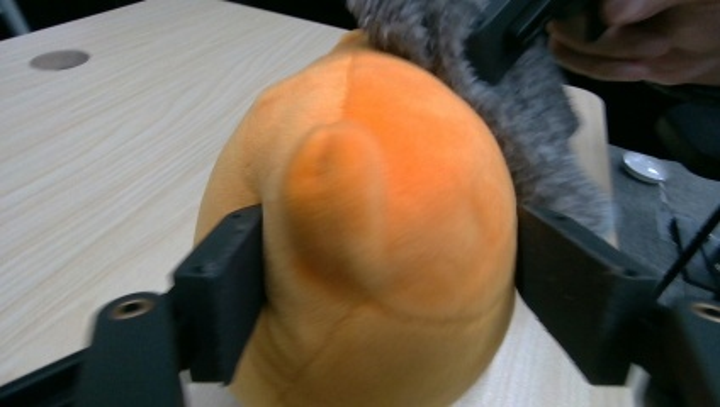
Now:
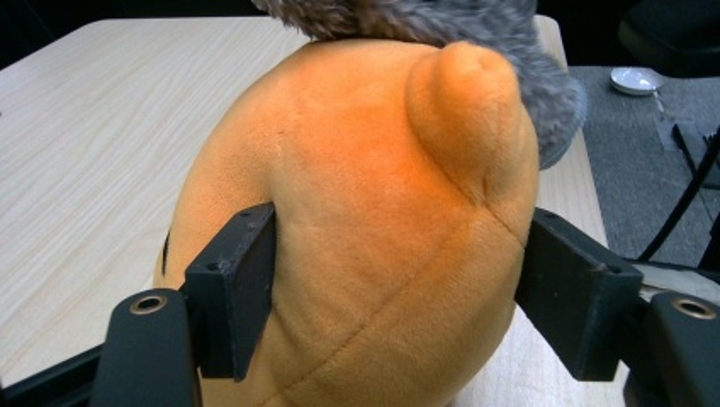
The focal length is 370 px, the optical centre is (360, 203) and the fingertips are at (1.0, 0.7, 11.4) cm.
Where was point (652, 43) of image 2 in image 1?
[684, 141]
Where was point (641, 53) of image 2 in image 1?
[674, 148]
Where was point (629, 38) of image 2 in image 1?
[666, 132]
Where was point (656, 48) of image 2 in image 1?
[685, 146]
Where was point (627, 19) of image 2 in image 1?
[668, 117]
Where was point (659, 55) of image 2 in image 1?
[687, 152]
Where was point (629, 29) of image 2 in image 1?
[667, 125]
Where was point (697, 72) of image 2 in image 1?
[716, 174]
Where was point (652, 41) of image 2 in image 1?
[685, 140]
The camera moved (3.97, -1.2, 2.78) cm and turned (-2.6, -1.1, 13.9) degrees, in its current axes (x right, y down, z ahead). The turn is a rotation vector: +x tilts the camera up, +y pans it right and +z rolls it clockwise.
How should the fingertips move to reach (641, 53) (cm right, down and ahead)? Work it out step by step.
Same point in image 1: (674, 148)
Lens distortion: small, but there's too little parallax to triangulate reliably
Depth by eye ≈ 25.1 cm
Right of the camera ≈ 19.3 cm
Down from the camera ≈ -10.4 cm
From the fingertips = (right, down, depth) - fingertips = (19.3, -10.4, 25.1) - (1.0, 0.7, 11.4) = (18.3, -11.1, 13.7) cm
Between the fingers? no
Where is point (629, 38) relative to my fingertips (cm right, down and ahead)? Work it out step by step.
Same point in image 1: (666, 132)
Lens distortion: small
Corrected for the turn = (666, 132) rotated by (2.6, 1.1, -13.9) degrees = (654, 38)
Shift in x = 654 - 629 = 25 px
Pixels from centre = 654 - 360 = 294 px
Depth = (focal length * move right - pixels from centre * move ahead) / shift = (370 * 3.97 - 294 * 2.78) / 25 = (1468.9 - 817.32) / 25 = 651.58 / 25 = 26.1 cm
Right of the camera ≈ 19.2 cm
Down from the camera ≈ -11.9 cm
From the fingertips = (right, down, depth) - fingertips = (19.2, -11.9, 26.1) - (1.0, 0.7, 11.4) = (18.2, -12.6, 14.7) cm
Between the fingers? no
